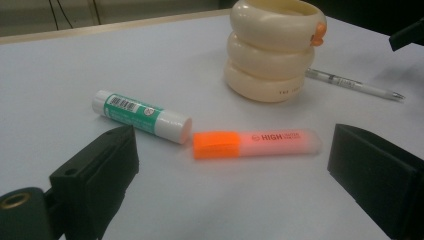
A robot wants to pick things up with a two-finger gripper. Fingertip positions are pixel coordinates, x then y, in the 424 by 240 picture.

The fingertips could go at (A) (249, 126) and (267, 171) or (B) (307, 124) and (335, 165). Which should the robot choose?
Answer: A

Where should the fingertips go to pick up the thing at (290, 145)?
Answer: [[252, 130], [266, 165]]

